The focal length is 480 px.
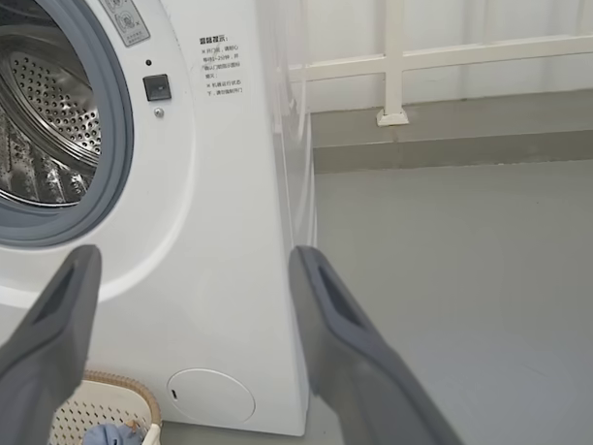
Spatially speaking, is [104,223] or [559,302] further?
[559,302]

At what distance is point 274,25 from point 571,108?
1.012 m

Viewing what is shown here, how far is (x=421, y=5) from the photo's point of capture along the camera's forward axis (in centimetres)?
107.8

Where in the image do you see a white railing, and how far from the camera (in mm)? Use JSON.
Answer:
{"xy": [530, 42], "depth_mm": 1098}

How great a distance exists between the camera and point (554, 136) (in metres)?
1.099

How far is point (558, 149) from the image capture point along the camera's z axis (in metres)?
1.114

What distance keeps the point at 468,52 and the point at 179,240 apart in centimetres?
89.9

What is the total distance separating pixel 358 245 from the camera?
94.8cm

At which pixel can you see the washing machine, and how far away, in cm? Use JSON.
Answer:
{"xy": [24, 126], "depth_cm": 74.6}

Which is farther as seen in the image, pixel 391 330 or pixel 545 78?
pixel 545 78

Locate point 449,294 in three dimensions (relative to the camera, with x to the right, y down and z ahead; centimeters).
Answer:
(23.3, 11.0, 83.2)

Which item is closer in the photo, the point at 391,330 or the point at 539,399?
the point at 539,399

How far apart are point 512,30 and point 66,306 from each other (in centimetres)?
121.5

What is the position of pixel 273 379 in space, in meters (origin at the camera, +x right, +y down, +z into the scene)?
(-0.025, 0.168, 0.532)

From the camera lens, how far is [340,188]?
112.8 cm

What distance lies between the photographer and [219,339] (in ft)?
1.665

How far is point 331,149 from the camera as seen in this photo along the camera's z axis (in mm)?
1135

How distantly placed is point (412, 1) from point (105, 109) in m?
0.885

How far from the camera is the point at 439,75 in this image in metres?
1.221
